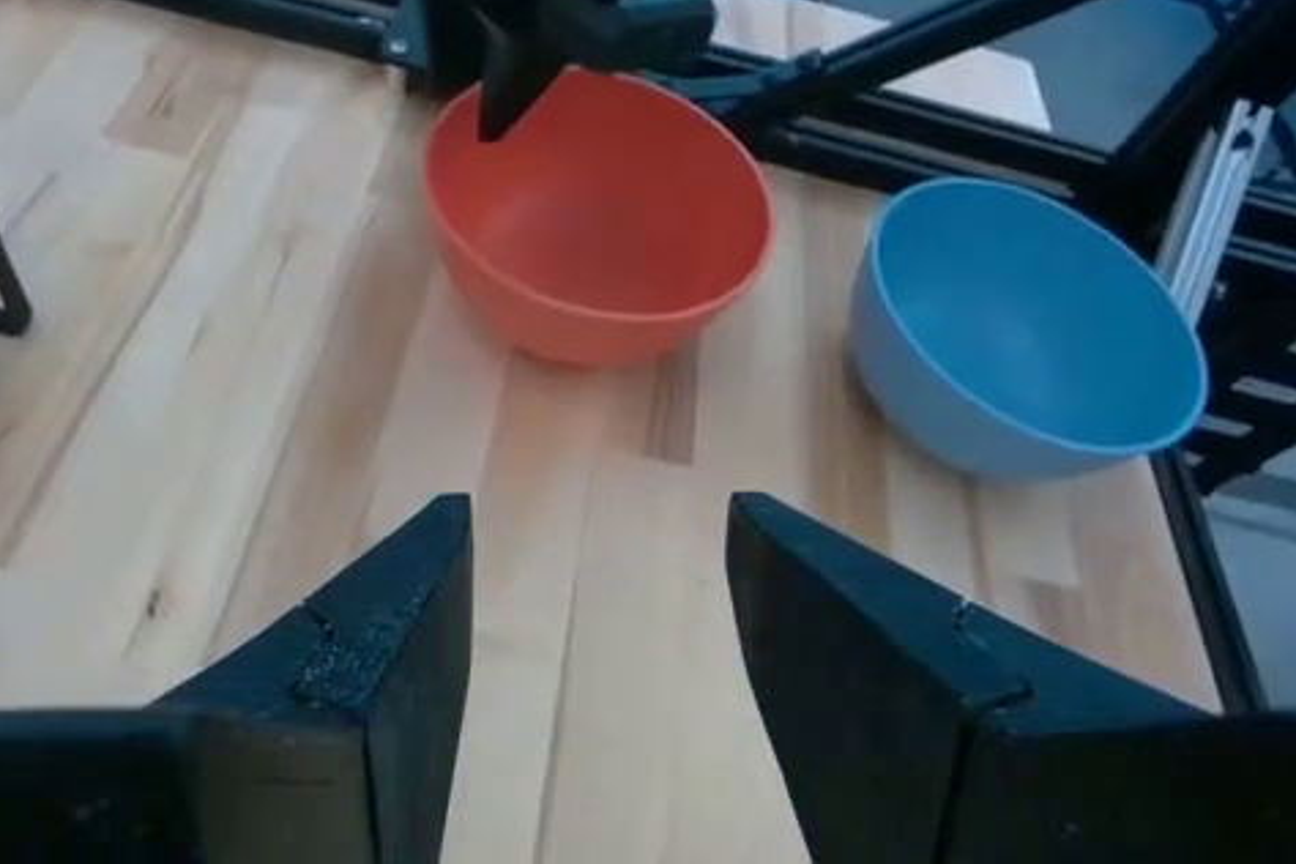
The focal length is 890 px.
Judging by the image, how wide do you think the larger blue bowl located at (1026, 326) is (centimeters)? 14.7 cm.
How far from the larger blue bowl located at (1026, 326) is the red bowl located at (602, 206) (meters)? 0.217 m.
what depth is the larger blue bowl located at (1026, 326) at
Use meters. 0.433 m.
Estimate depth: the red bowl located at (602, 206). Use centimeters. 43.5 cm.
